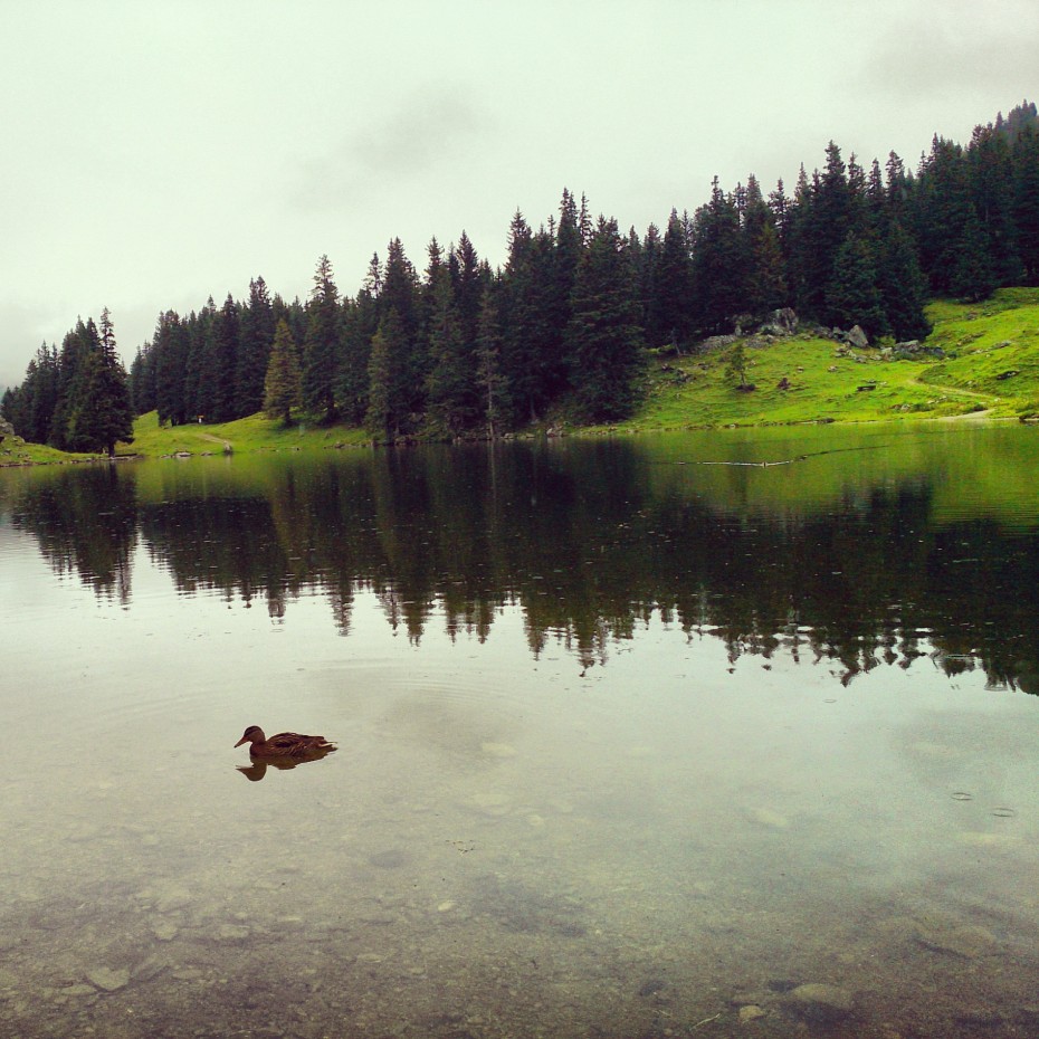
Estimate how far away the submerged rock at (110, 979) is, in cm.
573.0
